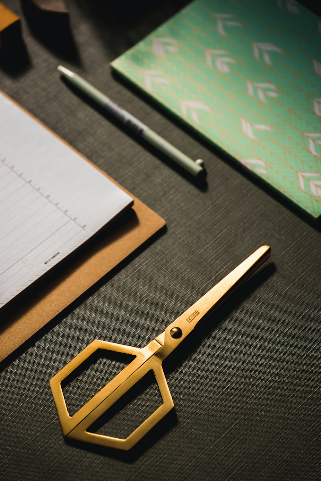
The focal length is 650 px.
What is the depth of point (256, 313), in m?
0.408
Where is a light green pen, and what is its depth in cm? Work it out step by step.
Position in the image: (135, 124)
Endpoints: (57, 68), (203, 174)
Span in pixels = √((203 − 57)² + (174 − 68)²) = 180 px
Real span ≈ 12.7 cm
Depth = focal length × real span ÷ span in pixels = 650 × 12.7 ÷ 180 = 45.9 cm
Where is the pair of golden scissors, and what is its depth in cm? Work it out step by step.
Position in the image: (144, 364)
Endpoints: (65, 435), (269, 247)
Span in pixels = √((269 − 65)² + (435 − 247)²) = 277 px
Real span ≈ 16.3 cm
Depth = focal length × real span ÷ span in pixels = 650 × 16.3 ÷ 277 = 38.2 cm
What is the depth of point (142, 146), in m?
0.460
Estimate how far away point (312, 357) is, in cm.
39.9
